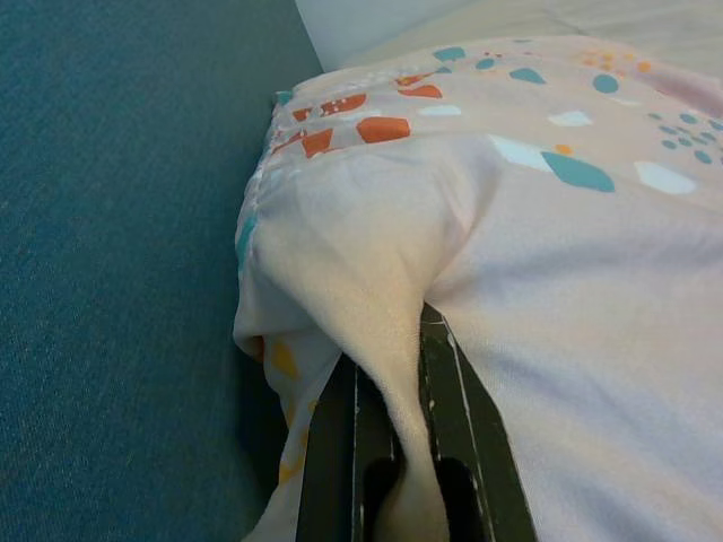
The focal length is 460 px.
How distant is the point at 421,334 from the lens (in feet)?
0.28

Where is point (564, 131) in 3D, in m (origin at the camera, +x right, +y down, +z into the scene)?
(0.073, -0.051, 0.169)

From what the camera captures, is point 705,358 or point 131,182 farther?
point 131,182

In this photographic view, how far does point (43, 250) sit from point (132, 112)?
0.334ft

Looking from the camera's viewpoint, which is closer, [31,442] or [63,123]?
[31,442]

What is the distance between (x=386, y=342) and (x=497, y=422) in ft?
0.07

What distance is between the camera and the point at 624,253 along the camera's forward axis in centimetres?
12.2

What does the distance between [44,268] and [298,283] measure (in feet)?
0.41

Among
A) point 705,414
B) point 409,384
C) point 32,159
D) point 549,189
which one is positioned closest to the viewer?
point 409,384

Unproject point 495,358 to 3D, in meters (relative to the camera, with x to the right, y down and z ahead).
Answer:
(0.029, 0.020, 0.103)

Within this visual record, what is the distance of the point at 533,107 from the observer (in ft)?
0.61

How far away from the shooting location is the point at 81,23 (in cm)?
23.4

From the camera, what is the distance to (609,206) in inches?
5.05

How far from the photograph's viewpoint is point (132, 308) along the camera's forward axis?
0.619ft

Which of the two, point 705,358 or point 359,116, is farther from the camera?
point 359,116

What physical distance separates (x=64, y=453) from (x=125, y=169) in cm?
12.8

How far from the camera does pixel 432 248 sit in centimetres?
10.3

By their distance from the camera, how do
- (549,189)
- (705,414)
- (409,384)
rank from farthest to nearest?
(549,189), (705,414), (409,384)

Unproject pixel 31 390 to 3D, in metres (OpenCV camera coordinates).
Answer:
(-0.105, 0.038, 0.146)

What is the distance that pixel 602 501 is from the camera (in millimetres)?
86

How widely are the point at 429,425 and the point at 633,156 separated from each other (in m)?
0.14

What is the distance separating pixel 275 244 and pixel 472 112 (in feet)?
0.35

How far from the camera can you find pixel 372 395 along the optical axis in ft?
0.24
